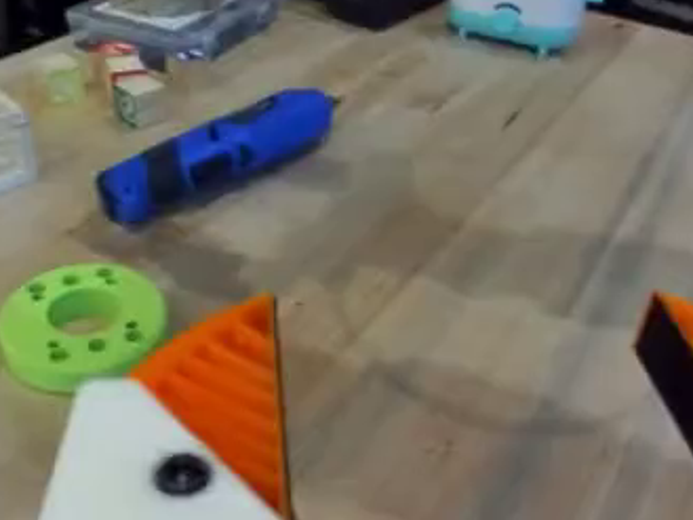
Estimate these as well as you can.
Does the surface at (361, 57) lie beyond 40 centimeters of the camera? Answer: yes
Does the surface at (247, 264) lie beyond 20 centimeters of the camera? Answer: yes
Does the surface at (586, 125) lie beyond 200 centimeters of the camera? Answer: no
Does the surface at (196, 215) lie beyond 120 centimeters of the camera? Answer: no
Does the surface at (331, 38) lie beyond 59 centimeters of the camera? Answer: yes
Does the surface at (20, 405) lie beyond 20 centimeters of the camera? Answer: yes
